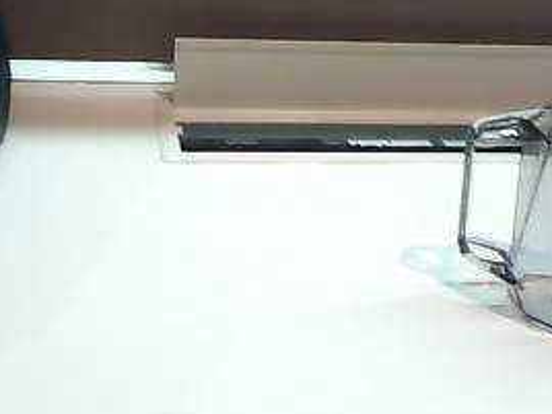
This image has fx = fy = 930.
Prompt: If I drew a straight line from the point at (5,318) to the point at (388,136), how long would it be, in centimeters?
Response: 34.9 centimeters

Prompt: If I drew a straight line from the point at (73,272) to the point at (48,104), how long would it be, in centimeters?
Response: 24.3 centimeters

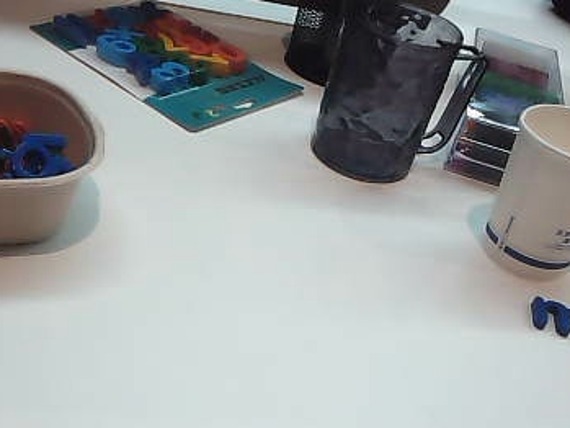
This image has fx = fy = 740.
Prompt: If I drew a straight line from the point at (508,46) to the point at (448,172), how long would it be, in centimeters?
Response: 18.3 centimeters

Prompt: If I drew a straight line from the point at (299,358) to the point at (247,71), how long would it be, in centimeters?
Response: 31.7 centimeters

